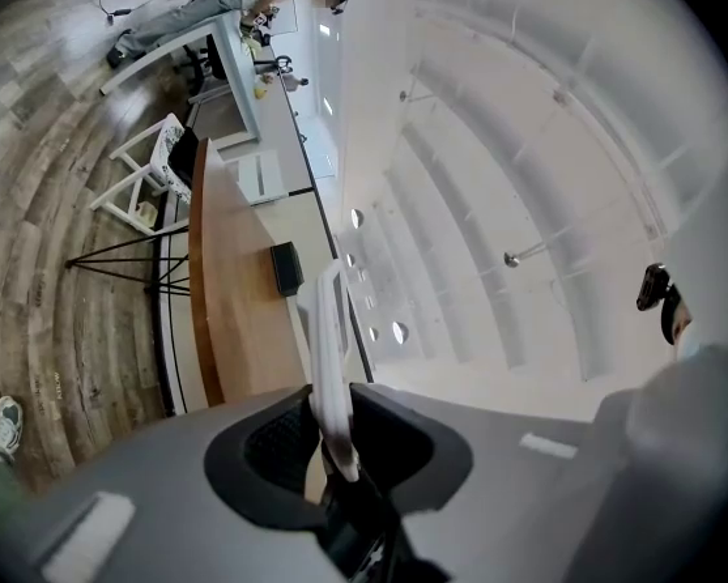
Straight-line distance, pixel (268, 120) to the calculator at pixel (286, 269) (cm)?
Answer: 126.8 centimetres
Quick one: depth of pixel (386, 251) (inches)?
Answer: 233.5 inches
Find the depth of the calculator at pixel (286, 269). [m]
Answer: 0.727 metres
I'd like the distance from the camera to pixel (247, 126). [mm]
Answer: 875 millimetres
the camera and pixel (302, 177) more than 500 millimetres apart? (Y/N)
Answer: Y
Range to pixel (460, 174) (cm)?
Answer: 285.9 centimetres
